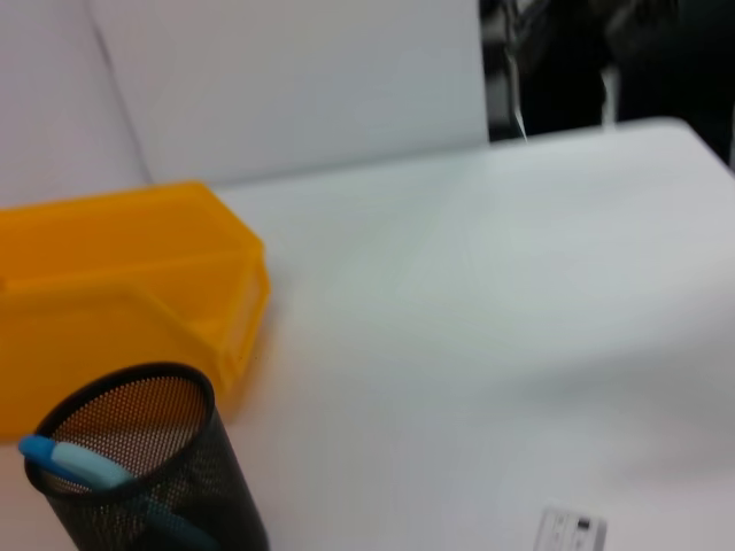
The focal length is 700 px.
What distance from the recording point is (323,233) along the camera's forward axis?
0.68 metres

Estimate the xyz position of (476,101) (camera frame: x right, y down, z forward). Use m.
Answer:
(0.128, -0.195, 0.774)

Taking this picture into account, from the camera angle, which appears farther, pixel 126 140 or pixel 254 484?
pixel 126 140

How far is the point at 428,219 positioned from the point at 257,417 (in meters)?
0.29

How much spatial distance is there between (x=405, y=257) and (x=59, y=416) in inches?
13.46

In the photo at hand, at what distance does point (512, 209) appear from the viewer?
64.8 cm

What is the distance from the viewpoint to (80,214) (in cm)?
51.6

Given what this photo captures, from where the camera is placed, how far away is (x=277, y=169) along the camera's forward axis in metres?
0.83

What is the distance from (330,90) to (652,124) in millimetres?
351

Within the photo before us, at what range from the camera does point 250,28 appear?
2.457 ft

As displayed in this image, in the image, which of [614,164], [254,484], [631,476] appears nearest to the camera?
[631,476]

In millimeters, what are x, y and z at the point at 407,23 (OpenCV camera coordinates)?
(50, -267, 736)

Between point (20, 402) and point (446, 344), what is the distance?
281 mm

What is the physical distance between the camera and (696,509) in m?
0.33

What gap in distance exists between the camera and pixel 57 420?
0.32 meters

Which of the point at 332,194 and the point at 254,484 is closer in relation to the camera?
the point at 254,484

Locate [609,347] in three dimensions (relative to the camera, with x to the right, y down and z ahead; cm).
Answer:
(15.9, 4.4, 44.8)

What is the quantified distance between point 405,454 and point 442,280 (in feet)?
0.63

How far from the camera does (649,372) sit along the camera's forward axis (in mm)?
420

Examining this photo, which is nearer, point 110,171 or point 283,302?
point 283,302

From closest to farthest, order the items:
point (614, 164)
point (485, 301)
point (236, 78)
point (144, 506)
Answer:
point (144, 506), point (485, 301), point (614, 164), point (236, 78)

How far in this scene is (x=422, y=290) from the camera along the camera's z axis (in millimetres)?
550

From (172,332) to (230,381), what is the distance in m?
0.05
